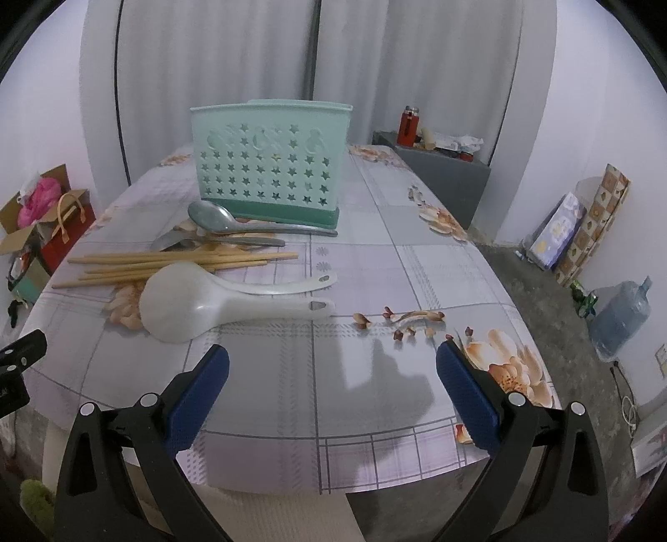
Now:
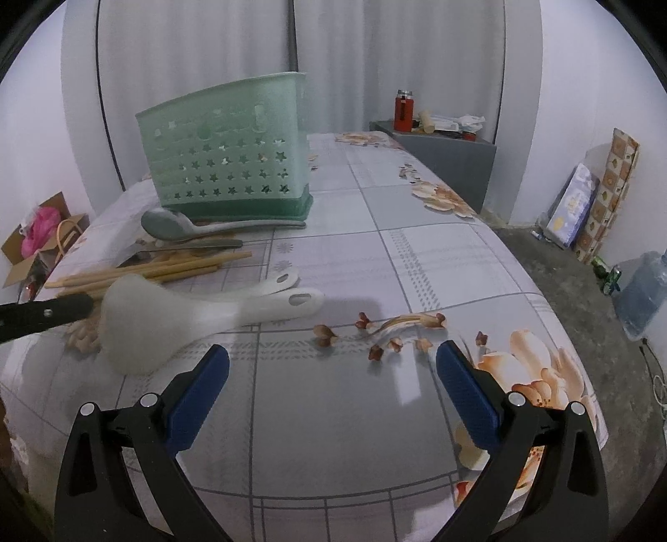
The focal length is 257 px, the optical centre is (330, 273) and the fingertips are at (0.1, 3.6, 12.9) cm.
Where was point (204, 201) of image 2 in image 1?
[246, 201]
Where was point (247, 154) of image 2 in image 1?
[296, 168]
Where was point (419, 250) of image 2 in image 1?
[425, 265]
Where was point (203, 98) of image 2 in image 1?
[260, 111]
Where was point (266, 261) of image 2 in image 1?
[308, 261]
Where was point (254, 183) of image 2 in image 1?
[297, 193]
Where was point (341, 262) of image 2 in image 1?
[368, 268]
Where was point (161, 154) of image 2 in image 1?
[211, 152]
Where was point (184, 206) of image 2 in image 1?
[225, 201]
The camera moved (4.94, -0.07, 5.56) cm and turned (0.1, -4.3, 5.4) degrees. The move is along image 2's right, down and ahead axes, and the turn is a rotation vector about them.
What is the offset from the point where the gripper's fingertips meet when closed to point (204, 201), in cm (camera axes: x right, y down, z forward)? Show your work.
In image 1: (246, 201)
Lens distortion: too large to triangulate
Depth ~ 25.1 cm
Right of the camera ~ -14.0 cm
Down from the camera ~ -7.9 cm
From the fingertips = (right, down, depth) - fingertips = (-14.0, -7.9, 25.1) - (0.1, 3.6, 12.9) = (-14.1, -11.5, 12.2) cm
Would closing now pinch that exact spot? no
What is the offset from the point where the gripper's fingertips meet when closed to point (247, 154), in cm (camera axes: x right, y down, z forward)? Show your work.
In image 1: (296, 168)
Lens distortion: too large to triangulate
Depth ~ 21.2 cm
Right of the camera ~ -7.8 cm
Down from the camera ~ -11.1 cm
From the fingertips = (right, down, depth) - fingertips = (-7.8, -11.1, 21.2) - (0.1, 3.6, 12.9) = (-7.9, -14.7, 8.3) cm
Would closing now pinch that exact spot? no
